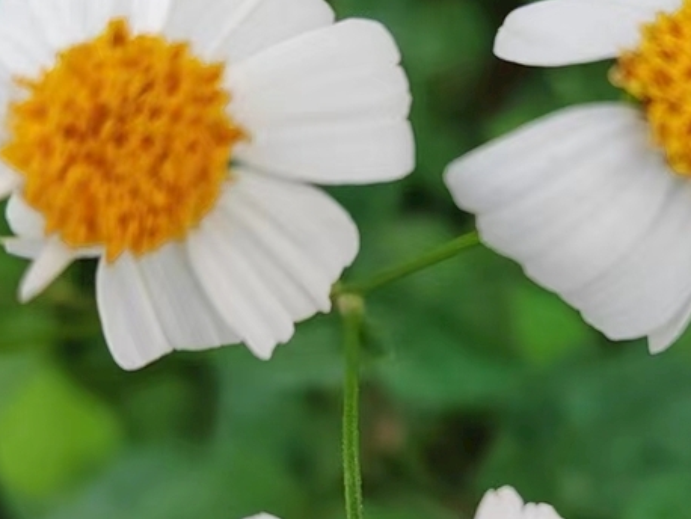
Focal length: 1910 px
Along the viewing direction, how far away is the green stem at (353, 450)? 3.9 inches.
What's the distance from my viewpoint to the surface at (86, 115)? 3.7 inches.
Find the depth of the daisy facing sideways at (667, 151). 3.8 inches.
